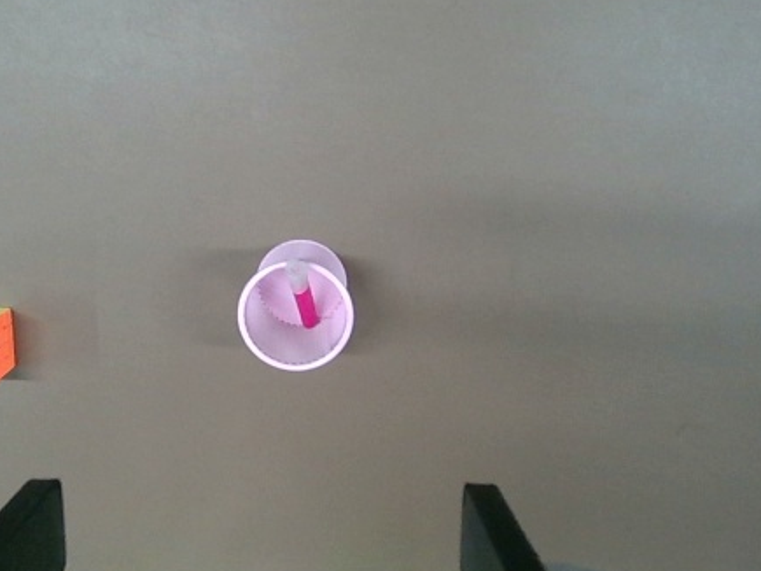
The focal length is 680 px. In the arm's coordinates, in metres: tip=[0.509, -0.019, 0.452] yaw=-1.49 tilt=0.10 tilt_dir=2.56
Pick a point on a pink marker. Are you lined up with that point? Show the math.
Pink marker: pixel (294, 268)
Going straight down, the gripper lands at: (320, 272)
Error right in the picture ≈ -0.019 m
Error up in the picture ≈ 0.005 m
Picture right, in the arm's axes = (cos(yaw), sin(yaw)) = (cos(-1.49), sin(-1.49)) = (0.081, -0.997)
Picture up, in the arm's axes = (-sin(yaw), cos(yaw)) = (0.997, 0.081)
Move = error right × picture right + error up × picture up = -0.019 × (0.081, -0.997) + 0.005 × (0.997, 0.081) = (0.003, 0.019) m
Goal = tip + move = (0.509, -0.019) + (0.003, 0.019) = (0.512, 0.000) m
Distance to move = √(0.003² + 0.019²) = 0.019 m
Lined up (within 0.02 m)? 0.019 < 0.02, so yes
